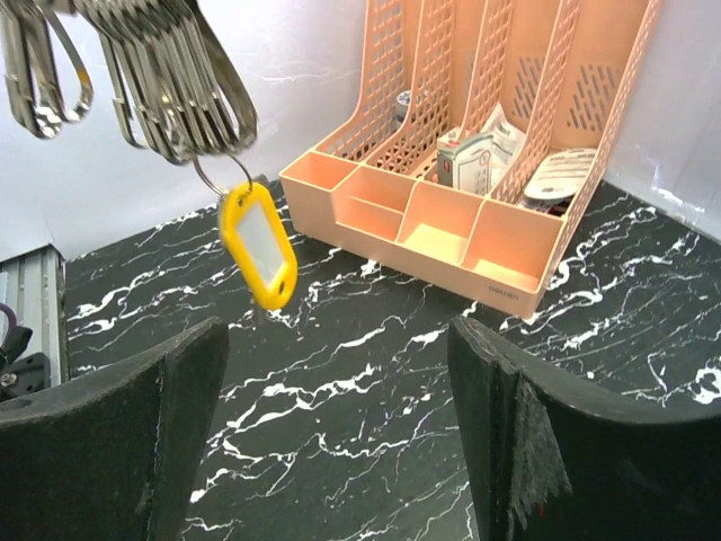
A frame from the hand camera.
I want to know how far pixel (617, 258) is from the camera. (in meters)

0.505 m.

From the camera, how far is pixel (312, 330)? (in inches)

18.9 in.

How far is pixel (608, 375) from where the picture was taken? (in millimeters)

404 mm.

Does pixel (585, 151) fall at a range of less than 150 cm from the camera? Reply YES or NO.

YES.

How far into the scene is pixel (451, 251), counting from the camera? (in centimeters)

50.8 cm.

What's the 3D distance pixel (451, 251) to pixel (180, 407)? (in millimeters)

428 mm.

